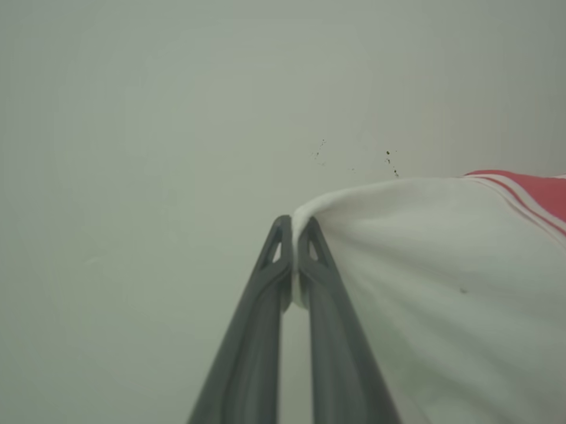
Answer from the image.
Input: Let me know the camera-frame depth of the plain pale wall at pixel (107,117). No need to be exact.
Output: It's roughly 16in from the lens.
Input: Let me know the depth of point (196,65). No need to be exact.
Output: It's roughly 17in from the lens.
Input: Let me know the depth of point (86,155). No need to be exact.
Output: It's roughly 16in from the lens.
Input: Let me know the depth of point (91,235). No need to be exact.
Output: It's roughly 16in from the lens.
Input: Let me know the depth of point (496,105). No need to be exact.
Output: It's roughly 17in from the lens.
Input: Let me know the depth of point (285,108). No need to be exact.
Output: It's roughly 17in from the lens.
